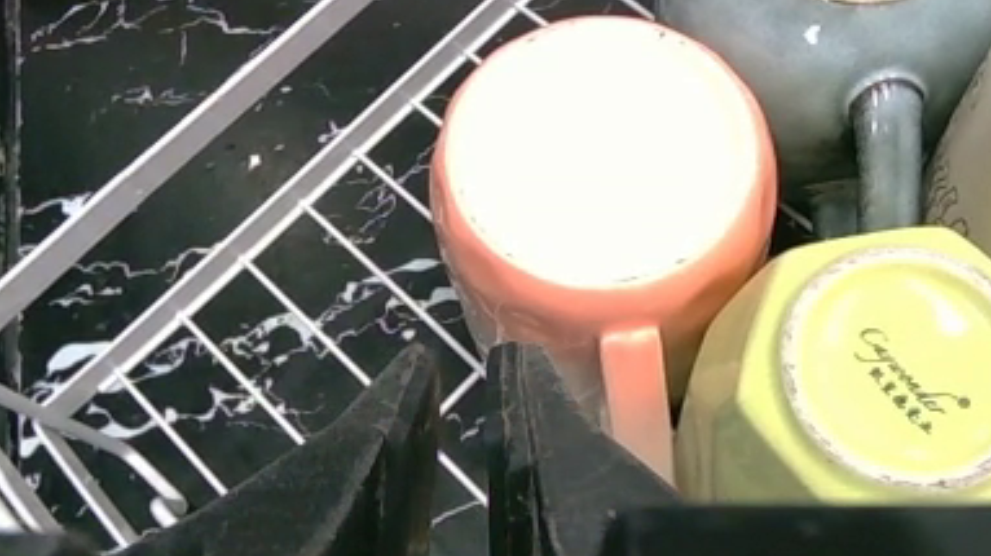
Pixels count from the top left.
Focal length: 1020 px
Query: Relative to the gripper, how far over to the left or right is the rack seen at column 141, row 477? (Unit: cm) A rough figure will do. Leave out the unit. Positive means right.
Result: -12
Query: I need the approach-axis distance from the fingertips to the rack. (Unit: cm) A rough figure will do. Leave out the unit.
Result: 8
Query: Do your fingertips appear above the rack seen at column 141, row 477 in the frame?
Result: yes
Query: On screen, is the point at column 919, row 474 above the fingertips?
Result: no
